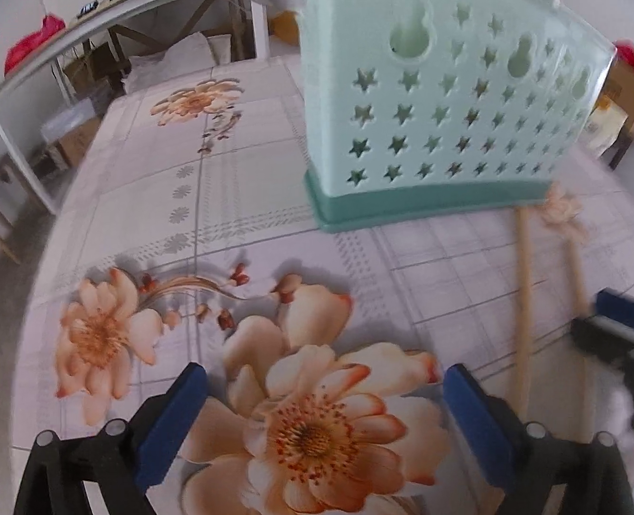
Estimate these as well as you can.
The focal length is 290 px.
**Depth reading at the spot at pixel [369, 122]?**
Close to 111 mm.

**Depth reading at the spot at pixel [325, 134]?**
Close to 115 mm.

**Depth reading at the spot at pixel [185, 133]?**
Close to 239 mm.

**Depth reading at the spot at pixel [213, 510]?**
Close to 75 mm.

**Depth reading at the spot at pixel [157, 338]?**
Close to 122 mm.

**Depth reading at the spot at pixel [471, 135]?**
Close to 123 mm.

